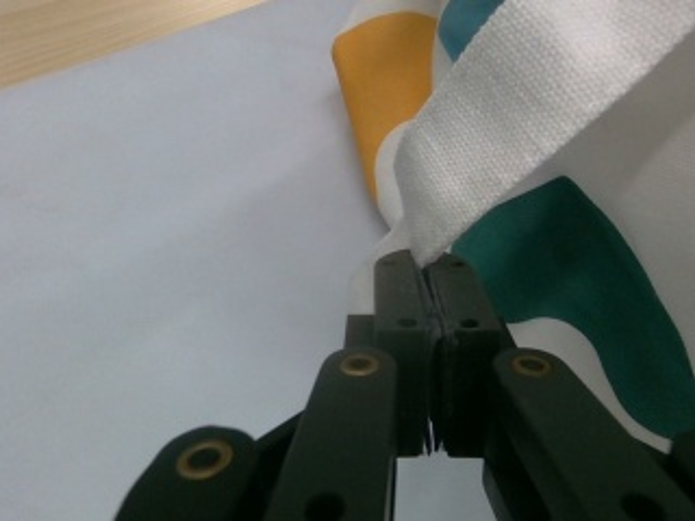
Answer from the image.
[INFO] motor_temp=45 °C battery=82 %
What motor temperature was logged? The logged motor temperature was 45 °C.
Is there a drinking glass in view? No, there isn't
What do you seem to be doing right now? Gripping a fabric strap
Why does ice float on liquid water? Ice floats because it is less dense than liquid water.
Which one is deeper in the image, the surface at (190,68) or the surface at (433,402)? The surface at (190,68).
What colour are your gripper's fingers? Black
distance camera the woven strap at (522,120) 3.2 in.
